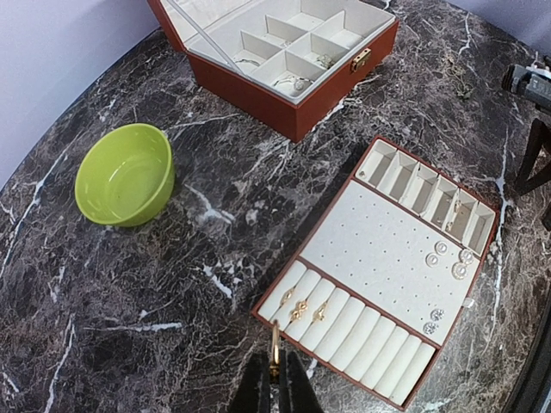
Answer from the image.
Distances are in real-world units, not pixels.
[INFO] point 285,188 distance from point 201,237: 0.096 meters
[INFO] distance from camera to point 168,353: 0.240 meters
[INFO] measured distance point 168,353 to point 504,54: 0.672 meters
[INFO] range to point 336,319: 0.219 meters
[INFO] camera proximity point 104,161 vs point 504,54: Point 104,161
